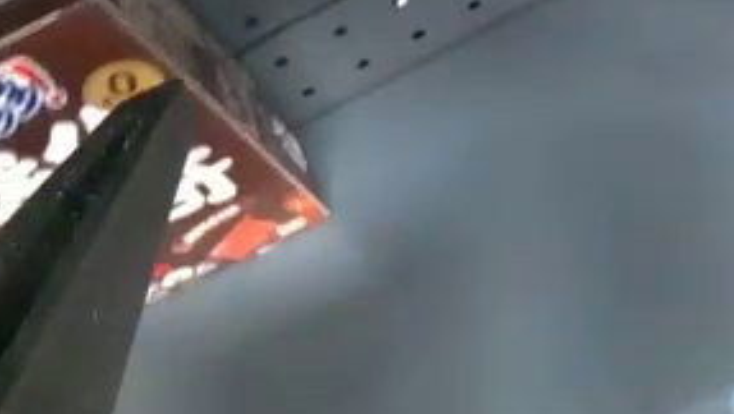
(1) At what distance from the camera does the point at (x=507, y=37) appear in m? Round it.
Solution: Around 0.33m
(2) How far from the camera would you say the point at (x=320, y=402) is in m? Round it.
Solution: Around 0.30m
(3) How far back from the lens is the point at (x=85, y=116) in m? Round it.
Solution: Around 0.23m
